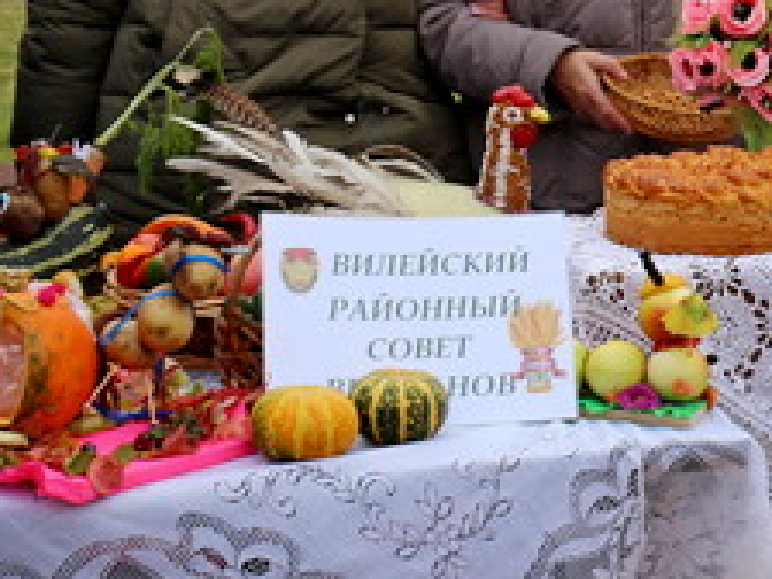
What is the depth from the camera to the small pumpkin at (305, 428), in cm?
217.0
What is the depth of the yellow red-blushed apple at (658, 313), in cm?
246.1
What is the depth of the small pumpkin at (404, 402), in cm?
223.2
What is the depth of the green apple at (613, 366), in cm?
240.2
